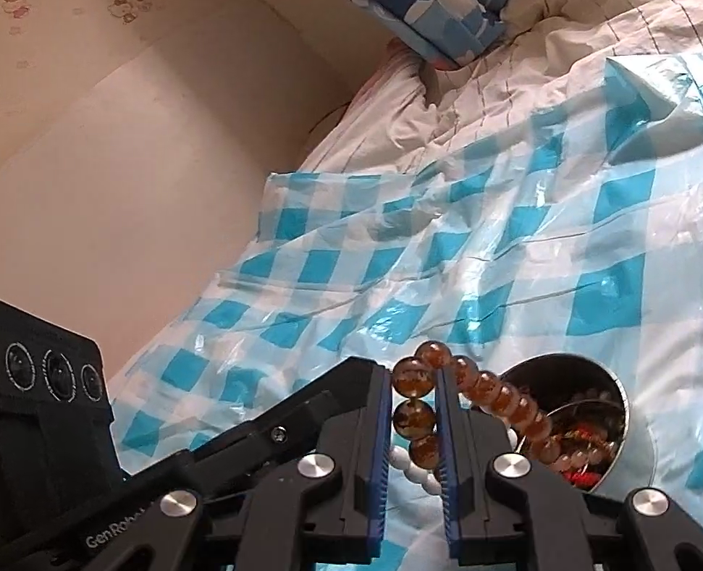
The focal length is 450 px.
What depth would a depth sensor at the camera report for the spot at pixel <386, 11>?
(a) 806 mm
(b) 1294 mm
(a) 806 mm
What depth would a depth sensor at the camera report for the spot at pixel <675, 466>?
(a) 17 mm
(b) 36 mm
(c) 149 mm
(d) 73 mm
(c) 149 mm
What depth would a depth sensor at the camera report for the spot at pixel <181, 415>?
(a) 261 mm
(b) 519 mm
(b) 519 mm
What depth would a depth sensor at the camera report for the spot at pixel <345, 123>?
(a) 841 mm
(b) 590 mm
(a) 841 mm
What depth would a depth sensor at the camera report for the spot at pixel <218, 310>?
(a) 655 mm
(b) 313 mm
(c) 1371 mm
(a) 655 mm
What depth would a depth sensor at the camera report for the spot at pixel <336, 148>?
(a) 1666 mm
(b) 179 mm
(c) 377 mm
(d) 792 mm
(d) 792 mm
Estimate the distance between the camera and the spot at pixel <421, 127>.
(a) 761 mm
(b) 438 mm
(a) 761 mm
